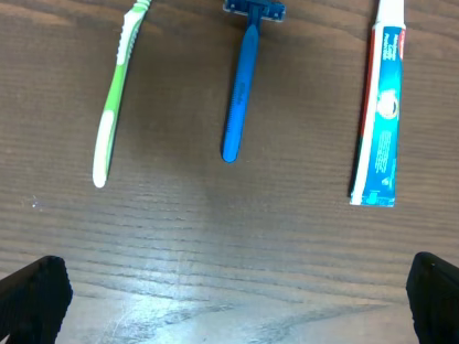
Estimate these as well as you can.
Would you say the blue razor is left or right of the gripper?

right

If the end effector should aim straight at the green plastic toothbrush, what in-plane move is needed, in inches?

2.4 inches left and 1.9 inches up

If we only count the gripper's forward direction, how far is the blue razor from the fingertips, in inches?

7.4 inches

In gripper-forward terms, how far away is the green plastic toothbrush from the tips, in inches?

7.1 inches

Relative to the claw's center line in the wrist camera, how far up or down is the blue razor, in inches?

2.0 inches up

